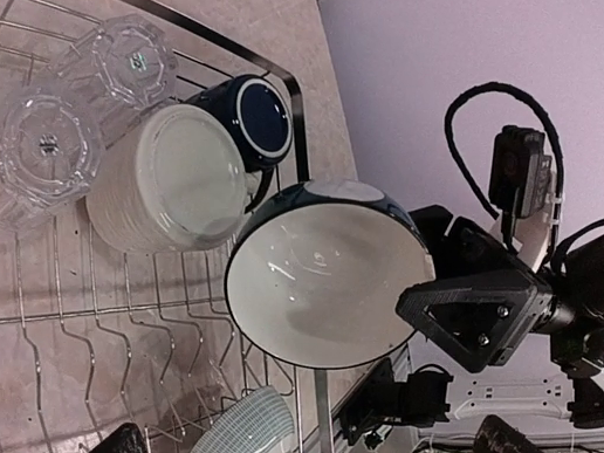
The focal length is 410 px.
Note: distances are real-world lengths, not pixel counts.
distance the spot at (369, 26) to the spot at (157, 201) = 681 millimetres.
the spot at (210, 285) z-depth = 410 millimetres.
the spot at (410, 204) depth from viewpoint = 773 millimetres.
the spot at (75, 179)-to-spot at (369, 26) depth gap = 564 millimetres.
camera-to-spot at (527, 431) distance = 724 millimetres.
